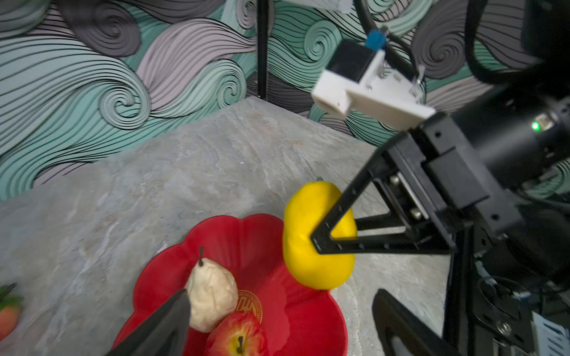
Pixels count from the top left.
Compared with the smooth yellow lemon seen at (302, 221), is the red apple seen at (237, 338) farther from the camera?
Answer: yes
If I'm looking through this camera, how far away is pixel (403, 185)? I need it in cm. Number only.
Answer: 11.2
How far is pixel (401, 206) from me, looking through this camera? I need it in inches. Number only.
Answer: 4.7
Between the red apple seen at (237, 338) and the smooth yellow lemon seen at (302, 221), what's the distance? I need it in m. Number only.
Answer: 0.139
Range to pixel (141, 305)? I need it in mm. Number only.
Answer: 232
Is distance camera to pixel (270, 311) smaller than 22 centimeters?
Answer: no
